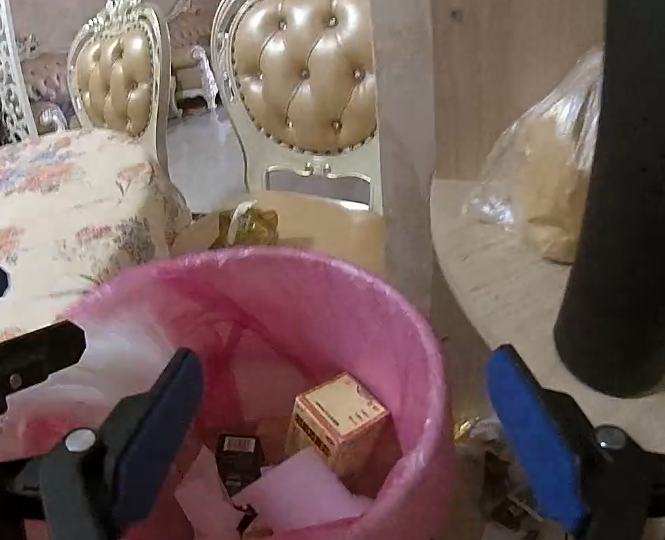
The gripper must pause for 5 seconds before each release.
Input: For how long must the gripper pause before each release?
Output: 5 seconds
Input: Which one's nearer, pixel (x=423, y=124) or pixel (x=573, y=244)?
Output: pixel (x=573, y=244)
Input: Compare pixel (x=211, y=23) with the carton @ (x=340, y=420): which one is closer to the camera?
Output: the carton @ (x=340, y=420)
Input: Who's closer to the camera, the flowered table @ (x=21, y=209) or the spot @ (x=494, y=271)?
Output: the spot @ (x=494, y=271)
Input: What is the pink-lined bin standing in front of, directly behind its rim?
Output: A chair with a tan seat
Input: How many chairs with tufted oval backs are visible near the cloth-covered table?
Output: There are two such chairs.
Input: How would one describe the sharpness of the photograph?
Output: Somewhat soft and grainy
